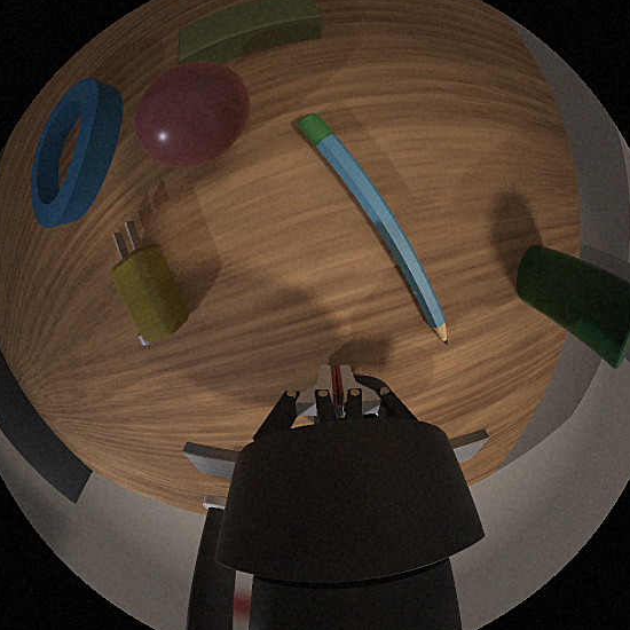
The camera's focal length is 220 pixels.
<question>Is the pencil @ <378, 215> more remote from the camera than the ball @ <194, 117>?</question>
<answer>Yes</answer>
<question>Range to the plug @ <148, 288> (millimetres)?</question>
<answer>84 mm</answer>
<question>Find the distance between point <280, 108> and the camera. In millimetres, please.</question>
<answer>69 mm</answer>
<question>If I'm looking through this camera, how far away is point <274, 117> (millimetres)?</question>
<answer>71 mm</answer>
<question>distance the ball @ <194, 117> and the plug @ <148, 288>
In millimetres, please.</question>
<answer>78 mm</answer>
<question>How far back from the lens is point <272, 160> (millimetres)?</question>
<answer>82 mm</answer>
